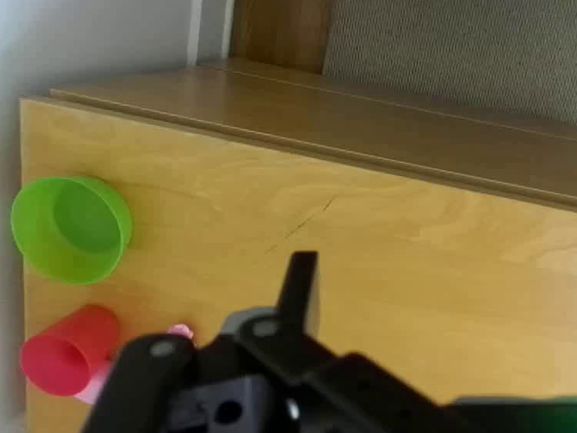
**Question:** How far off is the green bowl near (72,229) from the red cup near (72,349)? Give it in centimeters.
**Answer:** 13.4 cm.

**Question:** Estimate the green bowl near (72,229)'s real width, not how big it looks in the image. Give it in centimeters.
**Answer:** 12.6 cm.

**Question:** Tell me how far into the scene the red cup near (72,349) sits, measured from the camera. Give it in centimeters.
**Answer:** 63.3 cm.

